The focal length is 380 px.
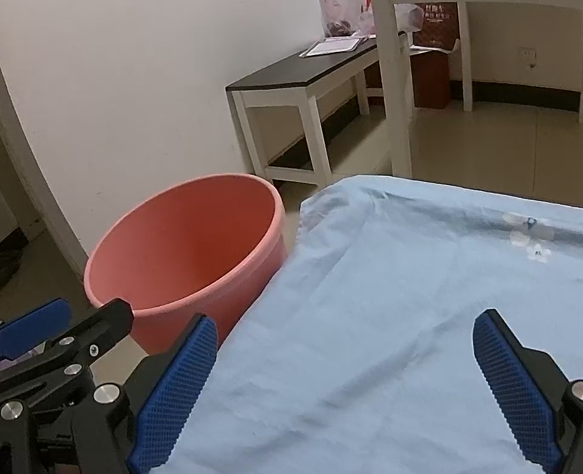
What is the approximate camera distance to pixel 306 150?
1526mm

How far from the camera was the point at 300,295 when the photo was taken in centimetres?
29.6

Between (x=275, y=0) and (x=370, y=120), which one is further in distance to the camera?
(x=370, y=120)

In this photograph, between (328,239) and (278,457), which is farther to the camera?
(328,239)

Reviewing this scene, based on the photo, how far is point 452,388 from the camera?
0.669ft

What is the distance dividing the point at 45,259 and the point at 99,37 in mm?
1150

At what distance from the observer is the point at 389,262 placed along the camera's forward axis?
0.302m

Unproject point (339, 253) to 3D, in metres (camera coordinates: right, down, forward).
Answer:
(0.041, 0.014, 0.323)

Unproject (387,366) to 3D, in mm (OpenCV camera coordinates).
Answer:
(60, 85, 229)

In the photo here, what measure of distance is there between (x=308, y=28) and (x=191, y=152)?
2.499 ft

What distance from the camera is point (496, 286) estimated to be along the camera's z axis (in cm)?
25.1

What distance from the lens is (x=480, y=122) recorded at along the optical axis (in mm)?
1481

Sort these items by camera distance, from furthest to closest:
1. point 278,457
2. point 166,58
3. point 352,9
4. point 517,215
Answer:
point 352,9, point 166,58, point 517,215, point 278,457

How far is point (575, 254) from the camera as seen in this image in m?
0.244

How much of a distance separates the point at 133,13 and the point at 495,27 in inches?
61.48

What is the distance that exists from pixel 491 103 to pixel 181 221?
174.5 centimetres

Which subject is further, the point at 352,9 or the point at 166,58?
the point at 352,9

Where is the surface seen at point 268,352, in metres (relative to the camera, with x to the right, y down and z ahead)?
(-0.018, 0.082, 0.259)

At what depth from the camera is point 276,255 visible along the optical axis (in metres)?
0.320

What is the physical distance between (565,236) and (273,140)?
1.204 meters

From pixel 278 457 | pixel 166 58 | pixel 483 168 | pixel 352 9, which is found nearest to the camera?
pixel 278 457

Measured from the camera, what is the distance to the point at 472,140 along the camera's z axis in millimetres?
1380

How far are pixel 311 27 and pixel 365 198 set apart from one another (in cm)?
131.7
